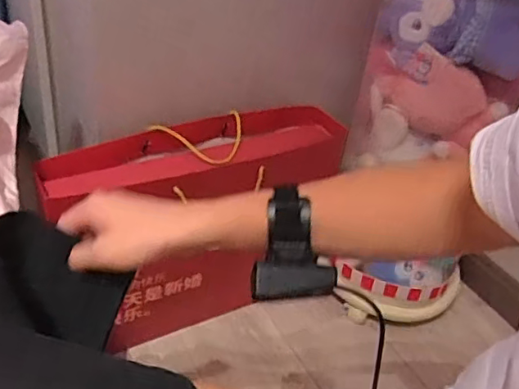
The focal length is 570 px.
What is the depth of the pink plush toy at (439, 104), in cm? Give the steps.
Edge pixels: (369, 106), (508, 106)
Physical span: about 20.9 cm
Span in pixels = 508 - 369 = 139 px
Depth = focal length * physical span / span in pixels = 570 * 20.9 / 139 = 85.7 cm
